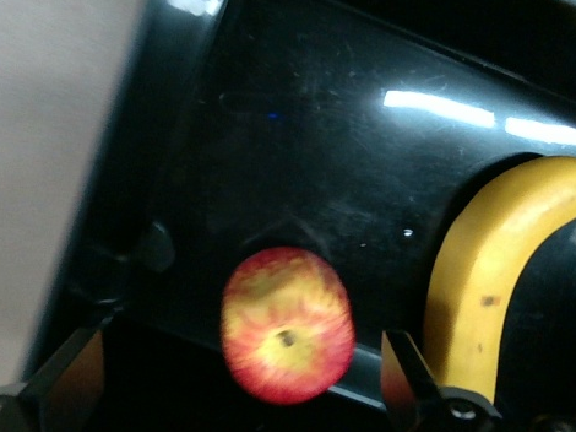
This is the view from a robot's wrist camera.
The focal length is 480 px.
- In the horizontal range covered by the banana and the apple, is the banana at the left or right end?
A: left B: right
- B
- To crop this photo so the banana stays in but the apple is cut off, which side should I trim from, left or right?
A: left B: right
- A
